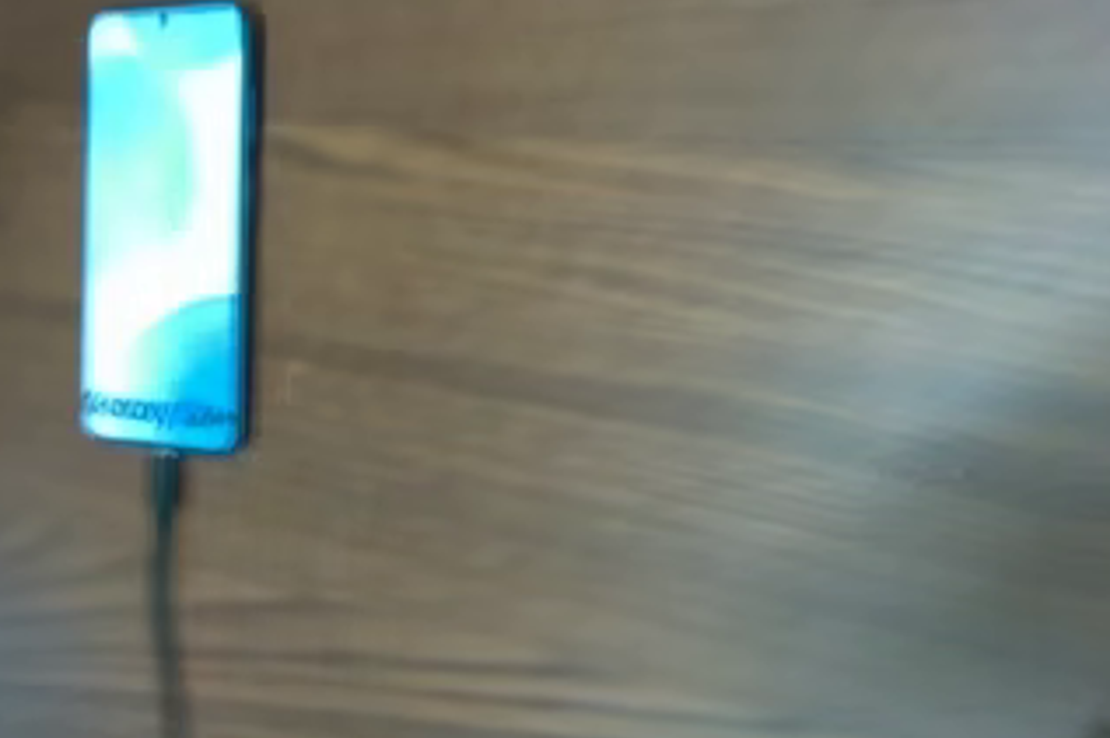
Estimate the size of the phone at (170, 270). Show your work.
True size ≈ 15.9 cm
Edges: (167, 449), (175, 4)
Size in the image = √((175 − 167)² + (449 − 4)²) = 445 px
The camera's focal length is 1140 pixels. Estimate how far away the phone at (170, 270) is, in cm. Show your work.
Depth = focal length × true size / size in the image = 1140 × 15.9 / 445 = 40.7 cm
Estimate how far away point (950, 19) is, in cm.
31.4
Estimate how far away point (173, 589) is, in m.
0.427
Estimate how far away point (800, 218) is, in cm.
33.2
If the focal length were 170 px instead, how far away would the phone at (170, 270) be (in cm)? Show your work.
Depth = focal length × true size / size in the image = 170 × 15.9 / 445 = 6.1 cm
